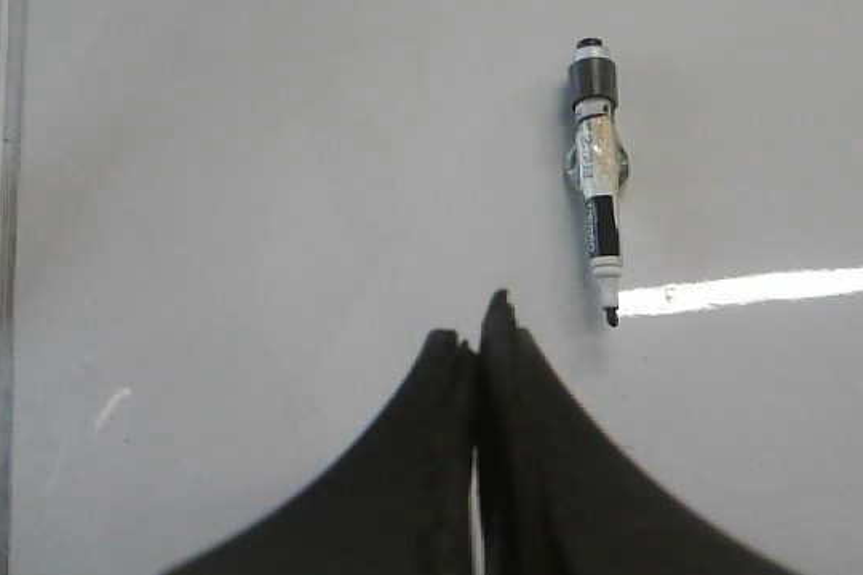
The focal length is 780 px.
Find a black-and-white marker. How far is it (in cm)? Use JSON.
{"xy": [598, 181], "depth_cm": 35.5}
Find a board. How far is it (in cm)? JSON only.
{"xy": [290, 144], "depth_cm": 40.2}
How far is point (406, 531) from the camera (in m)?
0.067
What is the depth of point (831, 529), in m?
0.340
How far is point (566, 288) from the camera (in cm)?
37.3
